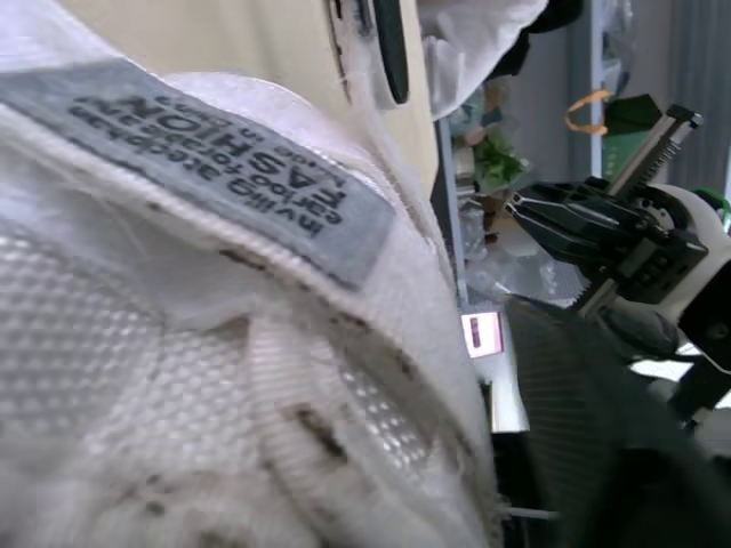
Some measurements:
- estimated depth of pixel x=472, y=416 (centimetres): 8
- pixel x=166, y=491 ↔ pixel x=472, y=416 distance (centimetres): 5
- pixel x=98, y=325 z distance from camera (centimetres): 7
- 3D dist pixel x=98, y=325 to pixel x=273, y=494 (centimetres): 4
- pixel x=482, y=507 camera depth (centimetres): 7
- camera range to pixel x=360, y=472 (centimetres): 7
